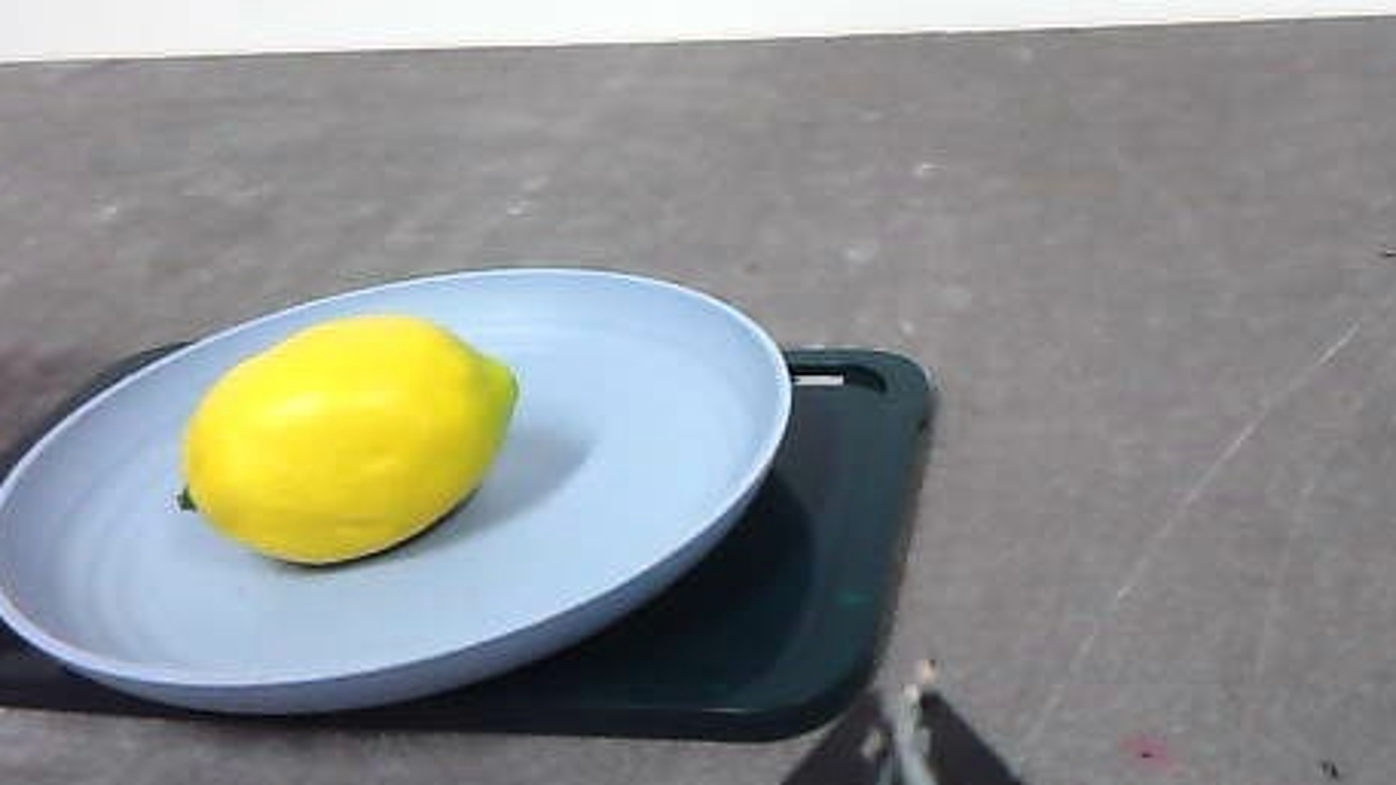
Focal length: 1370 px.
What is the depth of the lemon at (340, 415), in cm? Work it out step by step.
Actual span: about 5.6 cm
Endpoints: (300, 335), (404, 542)
Span in pixels = sqrt((404 - 300)^2 + (542 - 335)^2) = 232 px
Distance from the camera = focal length * actual span / span in pixels = 1370 * 5.6 / 232 = 33.1 cm
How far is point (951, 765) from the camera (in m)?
0.11
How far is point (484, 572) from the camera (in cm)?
34.8
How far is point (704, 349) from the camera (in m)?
0.41
